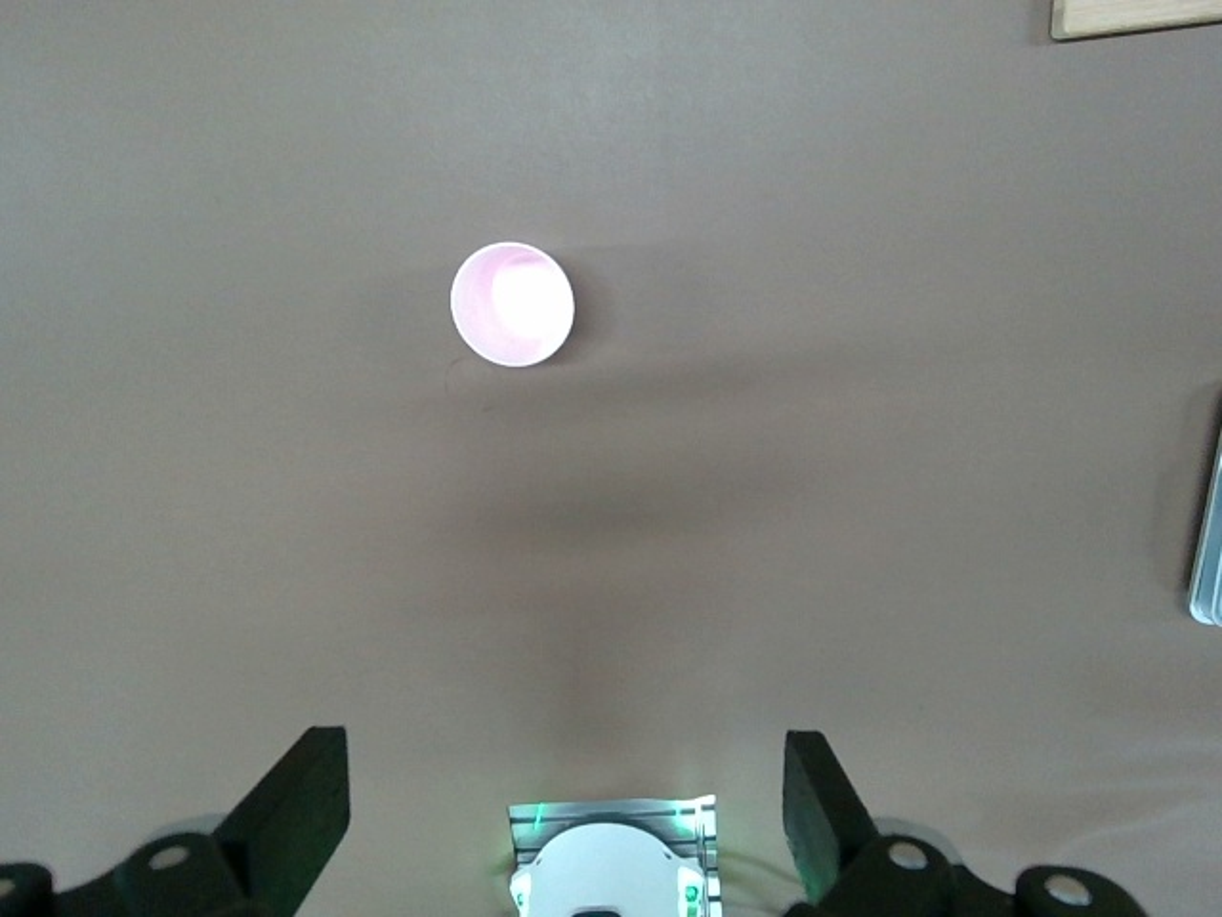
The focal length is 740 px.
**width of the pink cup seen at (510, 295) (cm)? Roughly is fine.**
About 8 cm

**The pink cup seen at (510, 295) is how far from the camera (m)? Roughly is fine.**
About 0.52 m

